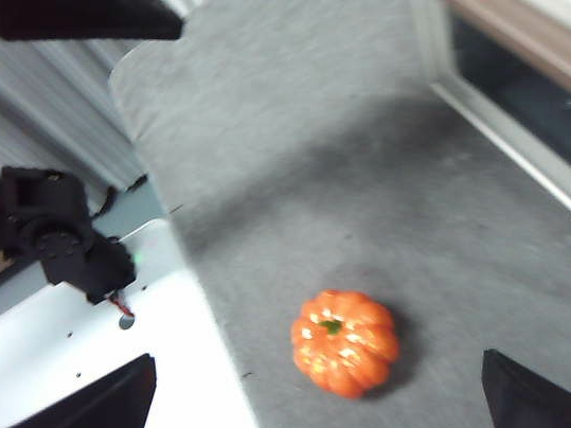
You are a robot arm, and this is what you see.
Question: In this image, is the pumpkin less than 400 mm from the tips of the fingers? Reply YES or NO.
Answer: YES.

